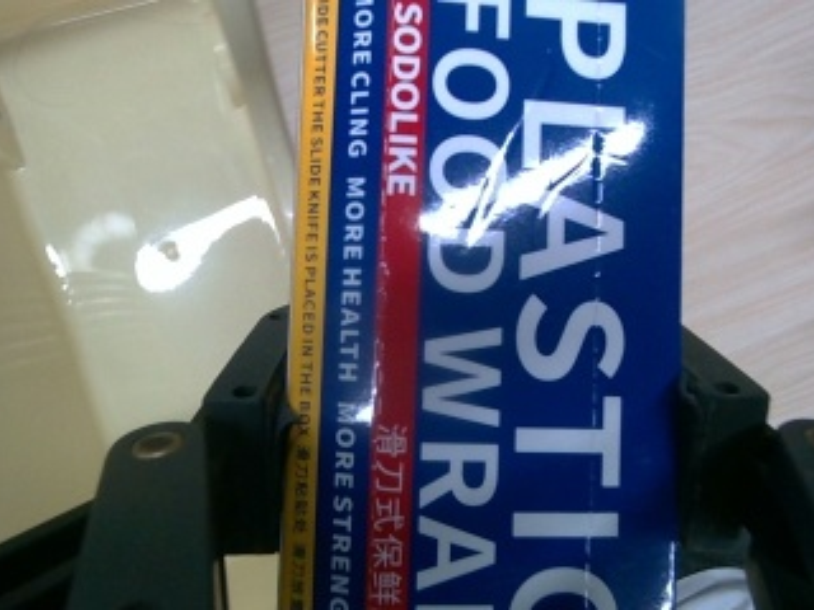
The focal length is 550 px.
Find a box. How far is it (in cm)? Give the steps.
Position in the image: (487, 296)
Edges: (294, 299), (678, 307)
Apparent size = sqrt((678 - 294)**2 + (307 - 299)**2) = 384 px
Physical size ~ 5.4 cm
Distance from the camera = focal length * physical size / apparent size = 550 * 5.4 / 384 = 7.7 cm
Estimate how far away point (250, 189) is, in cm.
33.0
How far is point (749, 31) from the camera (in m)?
0.373
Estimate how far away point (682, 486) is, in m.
0.076
